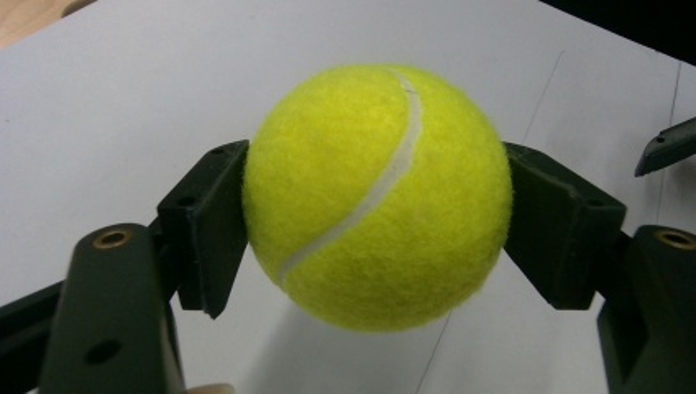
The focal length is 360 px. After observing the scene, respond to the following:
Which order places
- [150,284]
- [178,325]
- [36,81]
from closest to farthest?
[150,284]
[178,325]
[36,81]

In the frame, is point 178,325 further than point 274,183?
Yes

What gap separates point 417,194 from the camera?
0.072 meters

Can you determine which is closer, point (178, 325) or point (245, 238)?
point (245, 238)

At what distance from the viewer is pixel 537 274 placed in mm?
89

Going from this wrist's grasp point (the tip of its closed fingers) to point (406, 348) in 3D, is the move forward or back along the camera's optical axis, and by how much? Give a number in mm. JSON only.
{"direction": "forward", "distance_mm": 56}

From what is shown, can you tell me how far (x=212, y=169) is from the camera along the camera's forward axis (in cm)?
8.9

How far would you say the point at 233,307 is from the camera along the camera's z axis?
0.530ft

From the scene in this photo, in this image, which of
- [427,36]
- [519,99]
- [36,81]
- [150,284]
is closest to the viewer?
[150,284]

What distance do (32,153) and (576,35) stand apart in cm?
41.0

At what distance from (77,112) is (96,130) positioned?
0.018m

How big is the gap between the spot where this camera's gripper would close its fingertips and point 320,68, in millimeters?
166

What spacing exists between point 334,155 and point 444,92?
0.031 m

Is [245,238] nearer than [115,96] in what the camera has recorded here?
Yes

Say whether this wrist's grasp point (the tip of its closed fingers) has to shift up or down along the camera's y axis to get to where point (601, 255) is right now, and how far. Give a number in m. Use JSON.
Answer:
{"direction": "down", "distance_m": 0.017}

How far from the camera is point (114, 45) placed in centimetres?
23.3

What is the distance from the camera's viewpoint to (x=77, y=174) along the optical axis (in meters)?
0.184

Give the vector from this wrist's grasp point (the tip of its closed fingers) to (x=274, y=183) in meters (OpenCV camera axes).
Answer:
(-0.021, 0.001, -0.026)

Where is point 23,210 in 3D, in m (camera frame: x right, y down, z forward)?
(-0.157, 0.007, 0.171)

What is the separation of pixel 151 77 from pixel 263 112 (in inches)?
2.94

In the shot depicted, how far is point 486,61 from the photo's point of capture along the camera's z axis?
278mm

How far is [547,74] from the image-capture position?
0.919 feet

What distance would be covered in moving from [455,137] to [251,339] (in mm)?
128

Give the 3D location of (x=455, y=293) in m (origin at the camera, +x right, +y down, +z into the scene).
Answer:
(0.024, 0.022, 0.080)

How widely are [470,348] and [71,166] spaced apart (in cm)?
22.2

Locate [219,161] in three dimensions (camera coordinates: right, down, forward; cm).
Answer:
(-3.4, -0.9, 9.3)

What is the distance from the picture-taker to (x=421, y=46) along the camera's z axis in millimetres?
275
